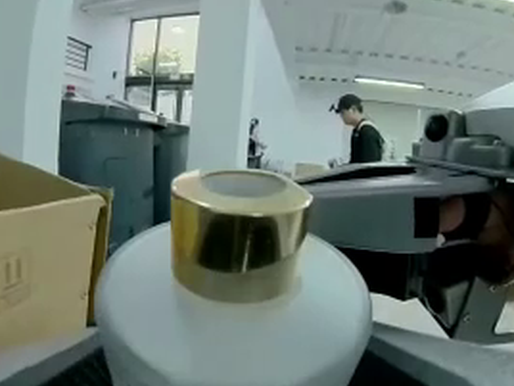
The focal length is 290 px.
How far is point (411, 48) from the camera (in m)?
3.820
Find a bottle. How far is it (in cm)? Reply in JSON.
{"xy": [234, 319], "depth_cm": 7.4}
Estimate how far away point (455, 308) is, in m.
0.141
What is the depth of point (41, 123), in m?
0.541
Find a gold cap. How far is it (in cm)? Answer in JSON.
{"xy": [238, 223], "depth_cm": 6.8}
